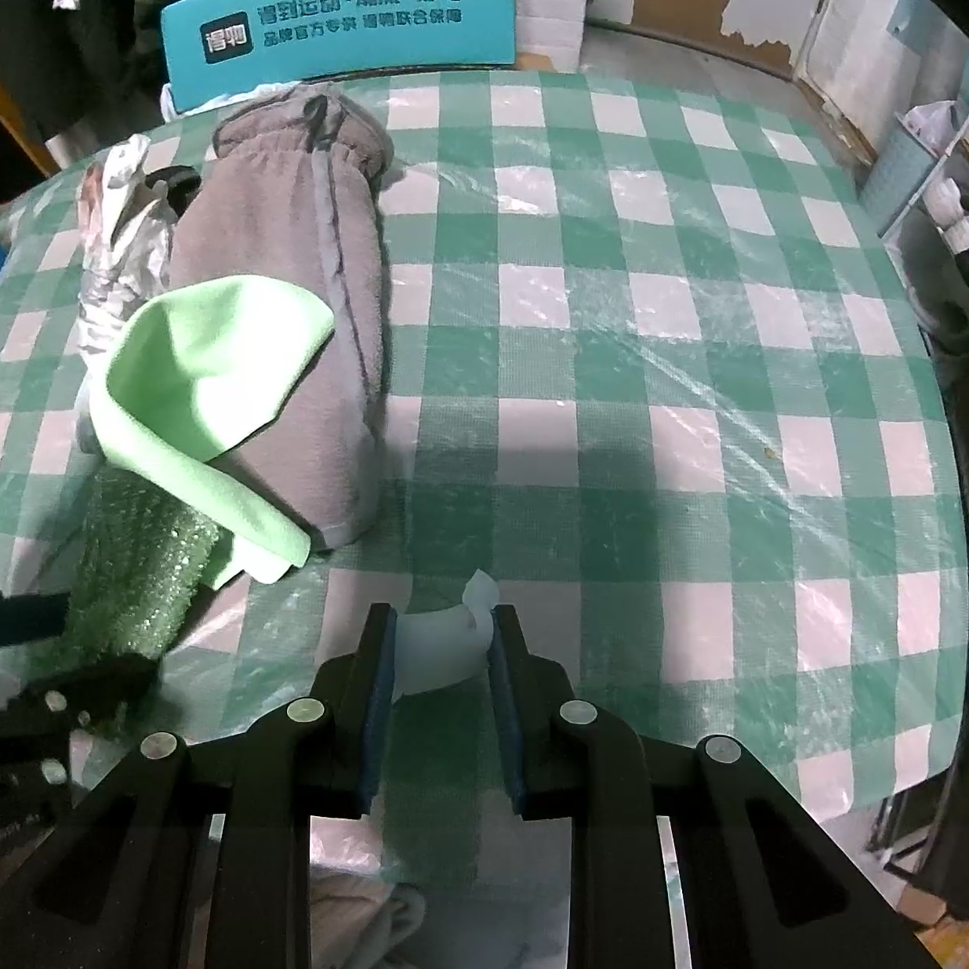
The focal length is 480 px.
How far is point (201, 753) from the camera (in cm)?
6.5
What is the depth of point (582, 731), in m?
0.07
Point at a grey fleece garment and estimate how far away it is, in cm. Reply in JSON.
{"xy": [284, 207], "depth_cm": 16.5}
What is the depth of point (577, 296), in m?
0.19
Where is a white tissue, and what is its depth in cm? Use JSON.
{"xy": [441, 649], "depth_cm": 12.0}
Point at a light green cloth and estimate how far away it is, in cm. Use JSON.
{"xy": [206, 366], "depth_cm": 15.2}
